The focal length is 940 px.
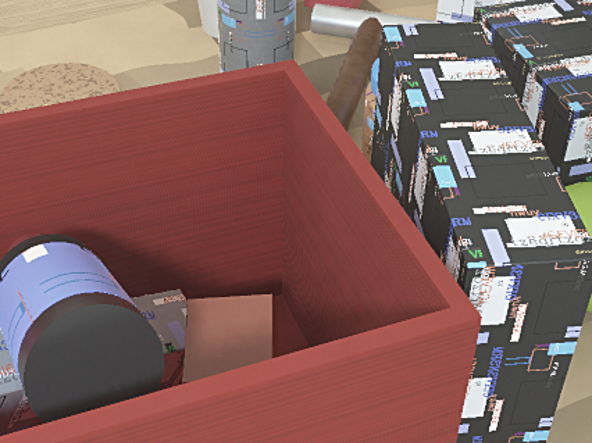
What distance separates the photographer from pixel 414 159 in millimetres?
480

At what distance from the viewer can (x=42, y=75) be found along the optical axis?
78.9 centimetres

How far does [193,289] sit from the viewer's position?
0.570 m

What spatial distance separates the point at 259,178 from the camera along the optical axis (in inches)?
21.01

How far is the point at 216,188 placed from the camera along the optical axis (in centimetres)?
52.6

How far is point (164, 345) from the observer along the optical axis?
0.496 m

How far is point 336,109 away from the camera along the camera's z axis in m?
0.722

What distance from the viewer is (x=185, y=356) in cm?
46.3

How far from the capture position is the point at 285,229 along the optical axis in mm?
560
